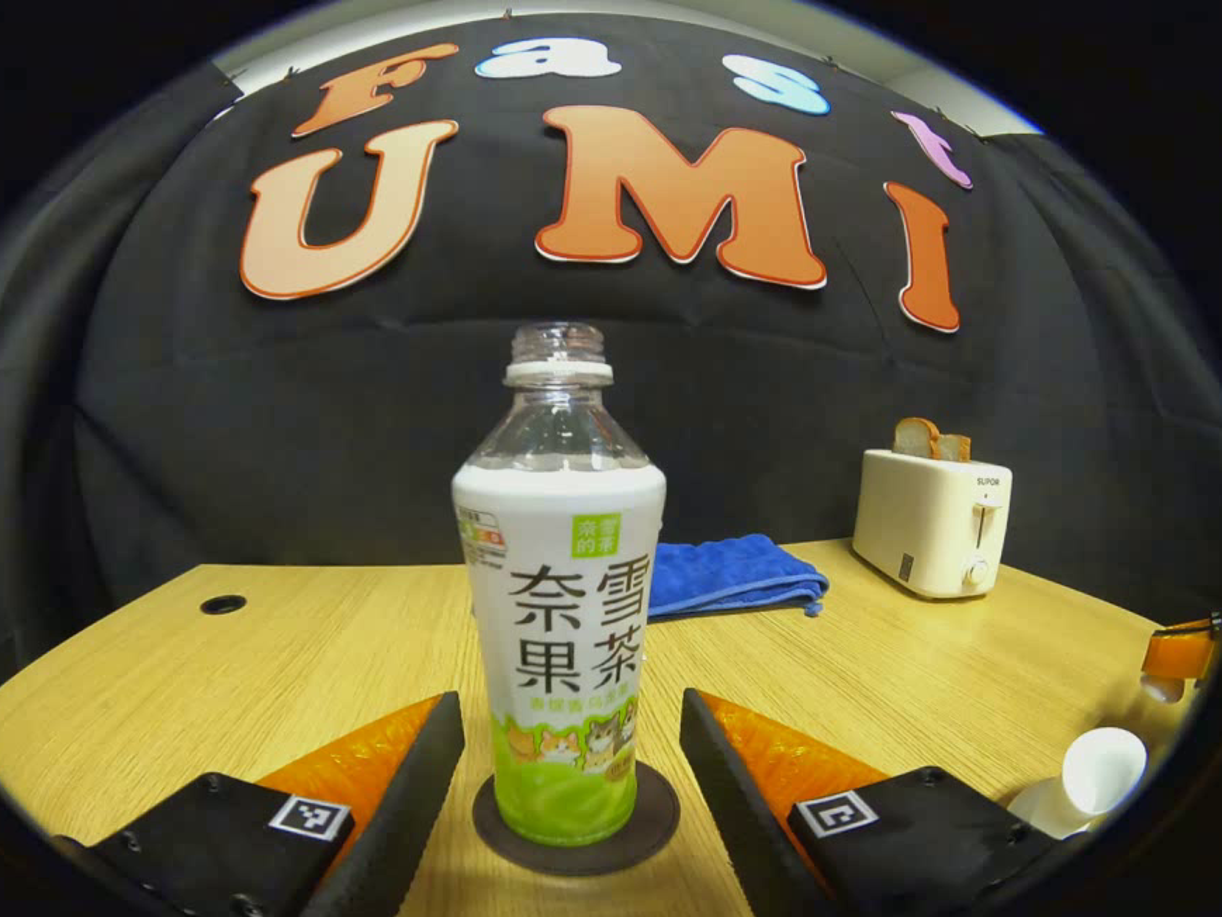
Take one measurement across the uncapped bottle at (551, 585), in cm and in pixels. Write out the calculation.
True size ≈ 5.3 cm
Endpoints: (471, 585), (650, 585)
Apparent size = 650 - 471 = 179 px
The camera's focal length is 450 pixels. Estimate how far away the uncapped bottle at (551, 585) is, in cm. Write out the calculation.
Depth = focal length * true size / apparent size = 450 * 5.3 / 179 = 13.3 cm
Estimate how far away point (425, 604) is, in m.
0.412
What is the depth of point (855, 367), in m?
0.522
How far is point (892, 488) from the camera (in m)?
0.446
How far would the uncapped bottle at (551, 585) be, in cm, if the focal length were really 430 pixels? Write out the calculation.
Depth = focal length * true size / apparent size = 430 * 5.3 / 179 = 12.7 cm
